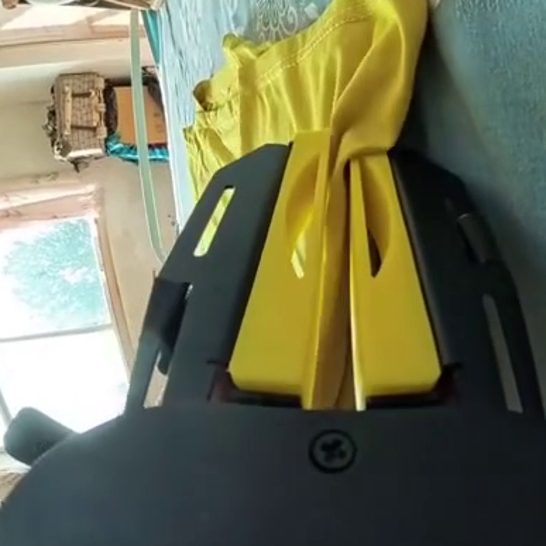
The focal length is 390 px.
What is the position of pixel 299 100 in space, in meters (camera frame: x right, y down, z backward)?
(0.017, -0.118, -0.256)

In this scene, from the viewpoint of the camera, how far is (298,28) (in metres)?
0.269

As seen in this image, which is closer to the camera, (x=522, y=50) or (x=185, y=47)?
(x=522, y=50)

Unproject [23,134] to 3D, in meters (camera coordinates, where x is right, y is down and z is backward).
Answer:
(-2.387, -1.096, -3.203)

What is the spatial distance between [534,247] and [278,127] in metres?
0.226

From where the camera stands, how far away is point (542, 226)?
4.76 inches

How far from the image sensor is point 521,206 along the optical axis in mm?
127

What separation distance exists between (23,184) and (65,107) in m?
1.230

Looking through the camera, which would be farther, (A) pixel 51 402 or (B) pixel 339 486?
(A) pixel 51 402

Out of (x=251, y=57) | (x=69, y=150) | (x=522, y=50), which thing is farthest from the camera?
(x=69, y=150)

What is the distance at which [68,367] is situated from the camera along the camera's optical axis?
4.316 m

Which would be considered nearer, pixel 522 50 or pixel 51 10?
pixel 522 50

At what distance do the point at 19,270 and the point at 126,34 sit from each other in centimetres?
277.0

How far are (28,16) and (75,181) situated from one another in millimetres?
2035

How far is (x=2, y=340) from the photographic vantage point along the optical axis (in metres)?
3.948

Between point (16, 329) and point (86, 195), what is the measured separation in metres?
1.773

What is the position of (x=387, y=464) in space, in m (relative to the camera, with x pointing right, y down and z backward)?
(0.015, 0.028, -0.053)

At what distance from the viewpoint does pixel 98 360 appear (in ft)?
14.441

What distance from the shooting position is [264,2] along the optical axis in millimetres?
320

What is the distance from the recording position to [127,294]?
13.272ft

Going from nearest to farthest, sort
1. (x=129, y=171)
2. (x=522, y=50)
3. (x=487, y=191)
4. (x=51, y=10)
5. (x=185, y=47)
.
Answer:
(x=522, y=50), (x=487, y=191), (x=185, y=47), (x=51, y=10), (x=129, y=171)

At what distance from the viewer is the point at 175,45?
0.920 meters

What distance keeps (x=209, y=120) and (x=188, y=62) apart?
294mm
